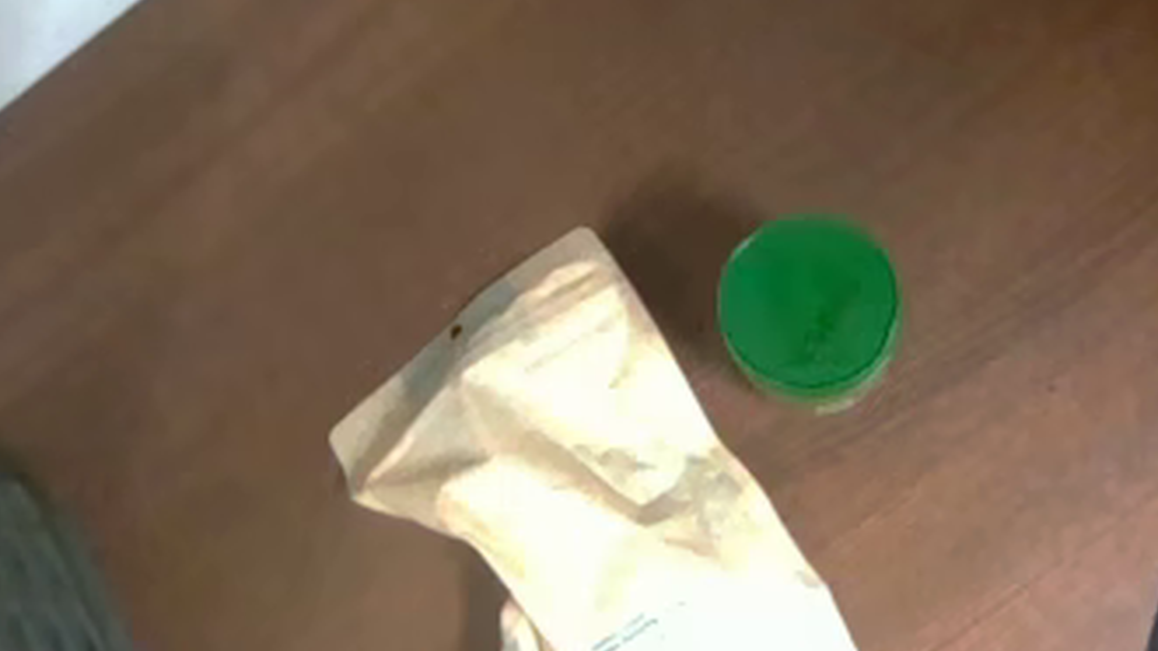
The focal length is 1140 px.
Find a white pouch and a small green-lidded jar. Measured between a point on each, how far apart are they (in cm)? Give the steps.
White pouch: pixel (530, 439), depth ≈ 47.1 cm
Small green-lidded jar: pixel (809, 288), depth ≈ 41.5 cm
Gap across the image ≈ 12.4 cm
Depth gap = 47.1 − 41.5 = 5.6 cm
Distance = √(gap across the image² + depth gap²) = √(12.4² + 5.6²) = 13.6 cm
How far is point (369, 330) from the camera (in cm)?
54.1
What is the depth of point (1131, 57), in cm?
49.5
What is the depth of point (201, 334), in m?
0.561
